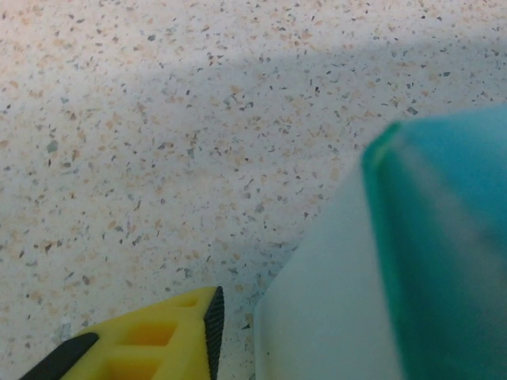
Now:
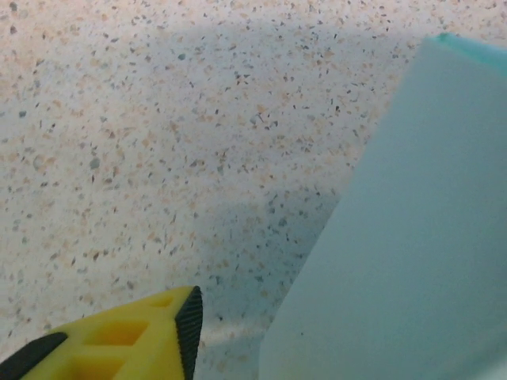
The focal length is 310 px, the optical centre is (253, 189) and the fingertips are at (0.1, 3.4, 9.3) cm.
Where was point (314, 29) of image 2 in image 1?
[291, 11]
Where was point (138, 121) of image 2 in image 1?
[102, 102]
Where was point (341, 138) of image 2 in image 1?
[322, 119]
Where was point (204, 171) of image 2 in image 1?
[173, 154]
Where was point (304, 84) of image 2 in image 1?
[281, 64]
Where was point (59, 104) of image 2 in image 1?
[17, 85]
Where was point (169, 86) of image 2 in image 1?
[138, 67]
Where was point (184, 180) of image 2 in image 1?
[151, 163]
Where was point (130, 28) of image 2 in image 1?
[97, 10]
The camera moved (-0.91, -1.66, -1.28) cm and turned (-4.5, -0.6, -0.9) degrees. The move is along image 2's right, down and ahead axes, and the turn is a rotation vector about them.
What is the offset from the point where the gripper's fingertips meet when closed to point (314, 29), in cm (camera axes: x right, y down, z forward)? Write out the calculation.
Same point in image 1: (291, 11)
Lens distortion: small
With the camera's turn undone = (291, 11) rotated by (4.5, 0.6, 0.9) degrees = (299, -23)
Parallax in y = -23 − 29 = -52 px
Pixels from centre = -23 − 189 = -212 px
Depth = (focal length × move down − pixels from centre × move ahead) ÷ parallax = (310 × (-1.66) − (-212) × (-1.28)) ÷ (-52) = (-514.6 − 271.36) ÷ (-52) = -785.96 ÷ (-52) = 15.1 cm
Right of the camera = (x − centre x) × depth ÷ focal length = (314 − 253) × 15.1 ÷ 310 = 3.0 cm
Down from the camera = (y − centre y) × depth ÷ focal length = (29 − 189) × 15.1 ÷ 310 = -7.8 cm
Offset = (right, down, depth) − fingertips = (3.0, -7.8, 15.1) − (0.1, 3.4, 9.3) = (2.9, -11.2, 5.8) cm
Is that point where the fingertips would close? no
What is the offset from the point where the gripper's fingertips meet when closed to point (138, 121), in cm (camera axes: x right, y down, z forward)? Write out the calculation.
Same point in image 1: (102, 102)
Lens distortion: small
With the camera's turn undone = (102, 102) rotated by (4.5, 0.6, 0.9) degrees = (104, 73)
Parallax in y = 73 − 121 = -48 px
Pixels from centre = 73 − 189 = -116 px
Depth = (focal length × move down − pixels from centre × move ahead) ÷ parallax = (310 × (-1.66) − (-116) × (-1.28)) ÷ (-48) = (-514.6 − 148.48) ÷ (-48) = -663.08 ÷ (-48) = 13.8 cm
Right of the camera = (x − centre x) × depth ÷ focal length = (138 − 253) × 13.8 ÷ 310 = -5.1 cm
Down from the camera = (y − centre y) × depth ÷ focal length = (121 − 189) × 13.8 ÷ 310 = -3.0 cm
Offset = (right, down, depth) − fingertips = (-5.1, -3.0, 13.8) − (0.1, 3.4, 9.3) = (-5.2, -6.4, 4.5) cm
Is that point where the fingertips would close? no
